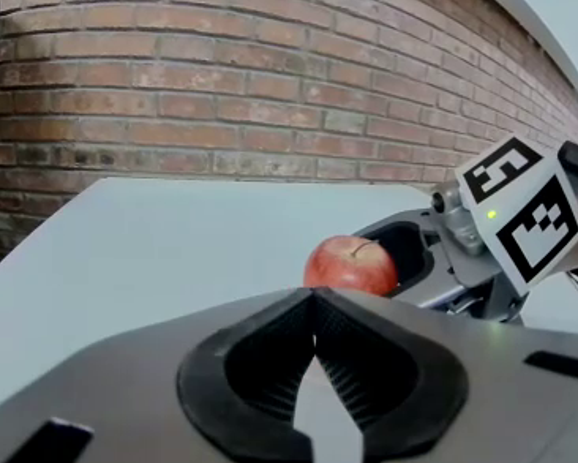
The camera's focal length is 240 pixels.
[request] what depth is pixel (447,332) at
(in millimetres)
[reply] 71 millimetres
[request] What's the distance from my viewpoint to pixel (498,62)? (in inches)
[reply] 20.9 inches
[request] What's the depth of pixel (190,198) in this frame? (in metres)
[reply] 0.431 metres
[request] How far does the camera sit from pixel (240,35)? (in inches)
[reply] 14.8 inches
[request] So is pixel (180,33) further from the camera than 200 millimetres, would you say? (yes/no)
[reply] yes
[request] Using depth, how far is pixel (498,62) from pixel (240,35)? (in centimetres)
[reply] 90.6 centimetres
